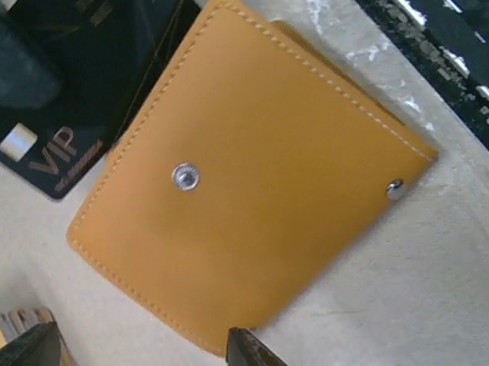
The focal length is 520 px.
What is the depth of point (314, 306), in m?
0.192
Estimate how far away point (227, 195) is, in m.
0.169
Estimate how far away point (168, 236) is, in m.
0.181
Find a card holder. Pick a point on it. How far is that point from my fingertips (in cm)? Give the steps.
Where the fingertips would meet: at (141, 342), depth ≈ 14.8 cm
Card holder: at (262, 160), depth ≈ 16.2 cm
Ahead = object depth - fingertip depth = 16.2 - 14.8 = 1.4 cm
Right of the fingertips ≈ 3.7 cm
Down from the fingertips ≈ -5.4 cm
Total distance = sqrt(ahead^2 + right^2 + down^2) = sqrt(1.4^2 + 3.7^2 + (-5.4)^2) = 6.7 cm
